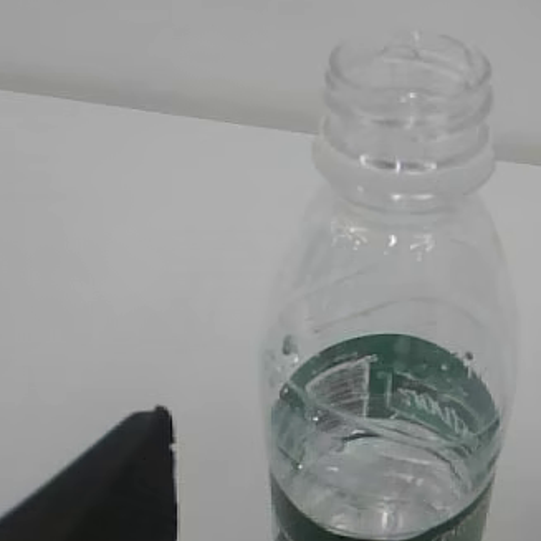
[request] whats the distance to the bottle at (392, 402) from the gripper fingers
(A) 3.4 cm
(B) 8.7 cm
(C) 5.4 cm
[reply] C
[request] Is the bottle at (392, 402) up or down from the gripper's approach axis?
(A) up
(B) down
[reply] B
